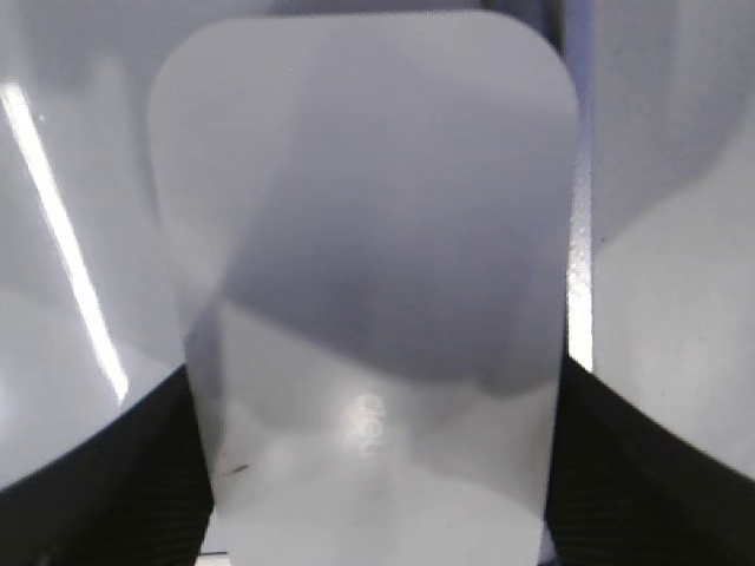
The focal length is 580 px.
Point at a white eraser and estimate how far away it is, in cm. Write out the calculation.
Location: (366, 237)
Endpoints: (190, 287), (565, 287)
Size in the image = 565 − 190 = 375 px
Physical size ≈ 5.9 cm
Depth = focal length × physical size / size in the image = 580 × 5.9 / 375 = 9.1 cm
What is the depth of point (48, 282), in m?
0.12
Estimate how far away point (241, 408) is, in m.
0.10
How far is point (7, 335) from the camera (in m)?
0.13
